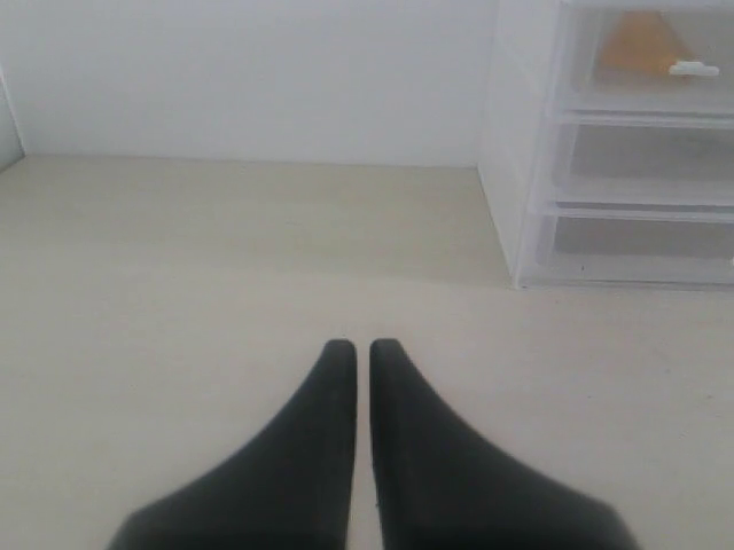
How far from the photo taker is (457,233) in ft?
1.748

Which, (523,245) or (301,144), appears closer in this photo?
(523,245)

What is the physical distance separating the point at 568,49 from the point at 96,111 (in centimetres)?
50.7

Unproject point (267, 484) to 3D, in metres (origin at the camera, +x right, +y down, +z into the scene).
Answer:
(-0.011, 0.026, 0.063)

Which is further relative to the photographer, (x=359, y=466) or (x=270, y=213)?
(x=270, y=213)

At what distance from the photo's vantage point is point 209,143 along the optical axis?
0.653 metres

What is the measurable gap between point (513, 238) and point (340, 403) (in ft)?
1.311

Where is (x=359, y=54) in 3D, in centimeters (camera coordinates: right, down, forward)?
(-0.6, -20.5, 59.4)

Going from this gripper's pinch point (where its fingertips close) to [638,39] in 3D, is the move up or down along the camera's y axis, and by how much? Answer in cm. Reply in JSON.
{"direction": "up", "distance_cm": 16.9}

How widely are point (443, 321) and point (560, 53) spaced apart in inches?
7.98

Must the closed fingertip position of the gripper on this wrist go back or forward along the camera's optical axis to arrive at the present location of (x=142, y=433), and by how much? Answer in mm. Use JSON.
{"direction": "forward", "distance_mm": 210}

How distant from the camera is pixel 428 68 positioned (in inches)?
23.55

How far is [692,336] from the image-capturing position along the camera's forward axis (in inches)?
16.28

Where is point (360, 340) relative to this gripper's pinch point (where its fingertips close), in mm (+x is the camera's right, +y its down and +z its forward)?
(-5, 33, 282)

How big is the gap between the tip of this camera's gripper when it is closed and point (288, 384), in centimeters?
25.6

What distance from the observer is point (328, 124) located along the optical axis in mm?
635

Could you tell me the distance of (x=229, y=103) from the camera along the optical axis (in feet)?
2.058

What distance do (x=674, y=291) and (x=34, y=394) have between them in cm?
47.0

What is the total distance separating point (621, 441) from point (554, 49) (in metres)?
0.252

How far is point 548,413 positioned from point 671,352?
0.116m

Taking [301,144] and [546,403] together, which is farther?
[301,144]

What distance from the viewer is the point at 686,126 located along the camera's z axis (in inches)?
15.33

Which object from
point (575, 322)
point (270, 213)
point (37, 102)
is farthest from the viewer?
point (37, 102)

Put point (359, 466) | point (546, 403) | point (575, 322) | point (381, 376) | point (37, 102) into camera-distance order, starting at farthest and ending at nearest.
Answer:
point (37, 102) > point (575, 322) > point (546, 403) > point (359, 466) > point (381, 376)

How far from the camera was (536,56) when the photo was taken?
418mm

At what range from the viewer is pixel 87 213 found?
55.3 centimetres

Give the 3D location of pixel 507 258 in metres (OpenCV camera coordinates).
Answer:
(0.122, 0.007, 0.482)
